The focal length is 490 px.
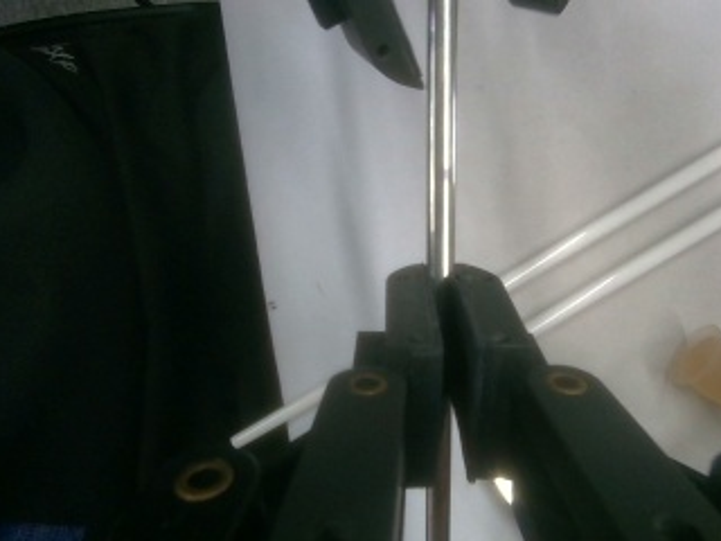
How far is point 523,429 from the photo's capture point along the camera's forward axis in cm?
6.8

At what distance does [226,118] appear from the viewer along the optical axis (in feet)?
0.796

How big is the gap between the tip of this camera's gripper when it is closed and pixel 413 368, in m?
0.041

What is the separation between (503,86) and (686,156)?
6.9cm

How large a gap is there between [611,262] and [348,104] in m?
0.107

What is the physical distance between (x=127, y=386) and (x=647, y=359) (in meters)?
0.192

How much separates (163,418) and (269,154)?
11.4 cm

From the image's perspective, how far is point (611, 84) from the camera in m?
0.172

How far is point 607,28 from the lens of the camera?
0.177 metres

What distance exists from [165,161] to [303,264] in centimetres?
10.8

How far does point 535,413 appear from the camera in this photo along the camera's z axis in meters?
0.064

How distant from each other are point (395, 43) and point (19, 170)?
0.184 metres

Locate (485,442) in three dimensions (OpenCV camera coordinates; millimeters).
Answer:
(20, 27, 75)

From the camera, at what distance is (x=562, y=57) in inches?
6.92

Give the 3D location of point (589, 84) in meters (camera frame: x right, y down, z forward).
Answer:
(0.084, -0.068, 0.173)

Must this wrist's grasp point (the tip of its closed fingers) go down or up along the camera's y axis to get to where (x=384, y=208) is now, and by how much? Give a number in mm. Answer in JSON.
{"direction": "up", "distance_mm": 28}

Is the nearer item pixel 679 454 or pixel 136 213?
pixel 679 454

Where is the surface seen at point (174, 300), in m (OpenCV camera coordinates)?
(-0.078, 0.013, 0.213)

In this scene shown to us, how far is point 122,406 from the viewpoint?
0.198 metres

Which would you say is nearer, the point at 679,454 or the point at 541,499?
the point at 541,499

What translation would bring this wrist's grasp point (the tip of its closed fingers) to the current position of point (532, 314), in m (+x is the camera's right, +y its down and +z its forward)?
(0.040, 0.008, 0.047)

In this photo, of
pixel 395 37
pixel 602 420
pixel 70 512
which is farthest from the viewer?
pixel 70 512

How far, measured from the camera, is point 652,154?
0.545ft

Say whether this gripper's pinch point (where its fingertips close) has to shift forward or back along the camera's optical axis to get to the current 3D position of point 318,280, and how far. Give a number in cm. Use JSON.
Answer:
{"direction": "forward", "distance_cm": 5.4}

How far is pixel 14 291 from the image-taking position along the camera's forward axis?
18.7cm

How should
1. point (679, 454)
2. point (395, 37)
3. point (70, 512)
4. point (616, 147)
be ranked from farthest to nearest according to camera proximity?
1. point (70, 512)
2. point (616, 147)
3. point (679, 454)
4. point (395, 37)

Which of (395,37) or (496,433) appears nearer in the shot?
(496,433)
